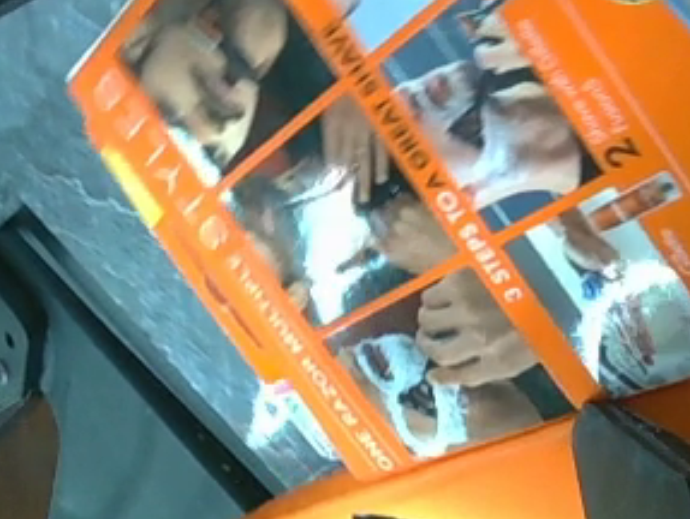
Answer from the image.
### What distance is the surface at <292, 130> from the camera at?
Approx. 15.4 centimeters

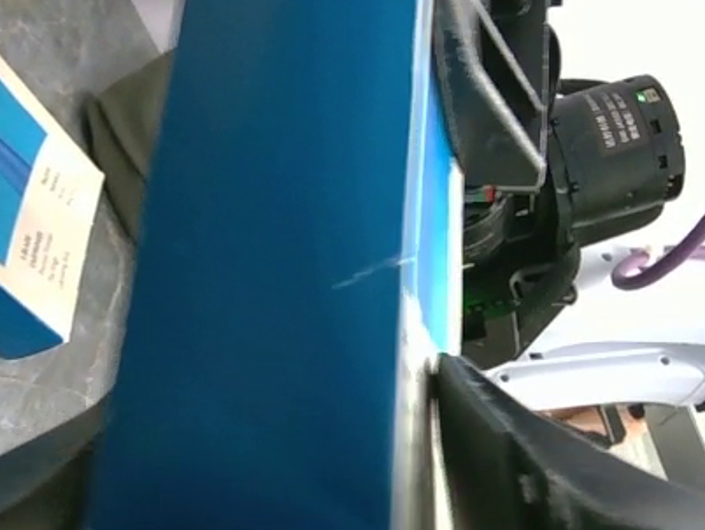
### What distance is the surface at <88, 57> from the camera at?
Approx. 47.0 centimeters

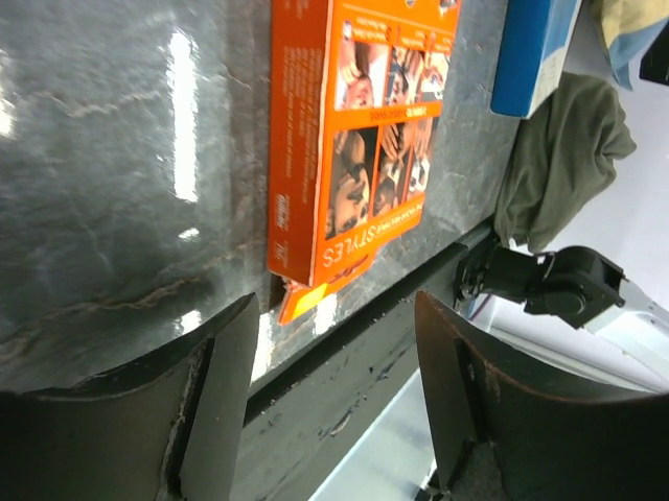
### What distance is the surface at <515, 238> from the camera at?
Approx. 61.4 centimeters

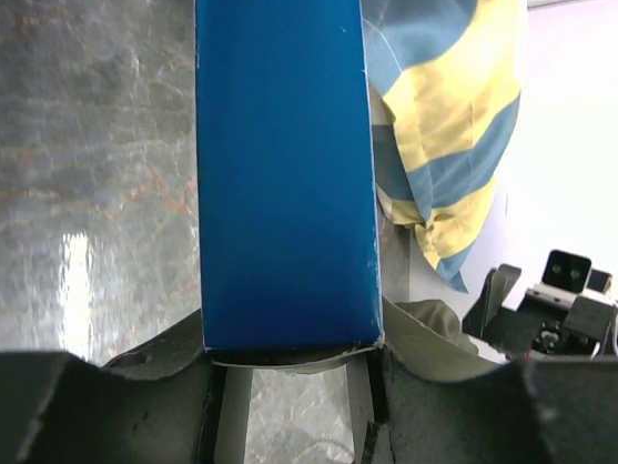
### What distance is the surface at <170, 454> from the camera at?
Approx. 6.2 centimeters

